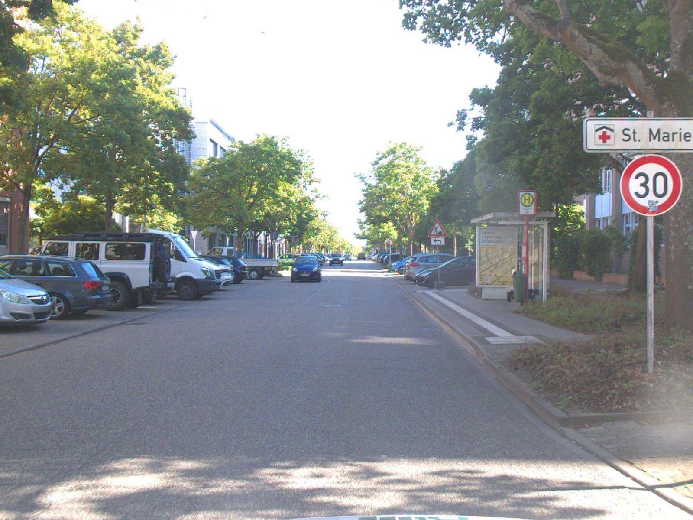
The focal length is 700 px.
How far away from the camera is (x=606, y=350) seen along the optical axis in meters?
7.84

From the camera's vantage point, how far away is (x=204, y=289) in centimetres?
2471

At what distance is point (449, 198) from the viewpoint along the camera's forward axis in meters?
43.2

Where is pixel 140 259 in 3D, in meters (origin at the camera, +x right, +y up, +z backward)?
(-5.66, 0.00, -19.52)

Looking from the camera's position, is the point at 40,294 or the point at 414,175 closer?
the point at 40,294

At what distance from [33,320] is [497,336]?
9190mm

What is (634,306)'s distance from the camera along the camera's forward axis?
1415 cm

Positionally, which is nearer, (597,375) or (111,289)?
(597,375)

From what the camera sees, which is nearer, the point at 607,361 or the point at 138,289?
the point at 607,361

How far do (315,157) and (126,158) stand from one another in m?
44.2

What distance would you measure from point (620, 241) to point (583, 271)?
2.75 metres

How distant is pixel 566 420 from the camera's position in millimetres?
6616

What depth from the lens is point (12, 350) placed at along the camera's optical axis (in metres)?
11.7

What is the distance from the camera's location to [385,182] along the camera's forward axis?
7253cm

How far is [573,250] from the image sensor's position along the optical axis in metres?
40.4

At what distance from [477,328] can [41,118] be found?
742 inches

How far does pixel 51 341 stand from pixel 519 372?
854 centimetres

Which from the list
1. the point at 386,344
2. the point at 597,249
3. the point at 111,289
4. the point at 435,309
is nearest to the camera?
the point at 386,344

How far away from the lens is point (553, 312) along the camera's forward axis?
48.2 feet

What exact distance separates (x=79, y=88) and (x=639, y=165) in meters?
23.2

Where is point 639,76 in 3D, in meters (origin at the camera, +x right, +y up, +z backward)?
(3.74, 2.23, -8.76)

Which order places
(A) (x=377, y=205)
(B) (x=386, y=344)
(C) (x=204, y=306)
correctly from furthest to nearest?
(A) (x=377, y=205) > (C) (x=204, y=306) > (B) (x=386, y=344)

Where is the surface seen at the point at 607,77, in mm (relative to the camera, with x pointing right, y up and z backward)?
(3872, 2578, -10194)
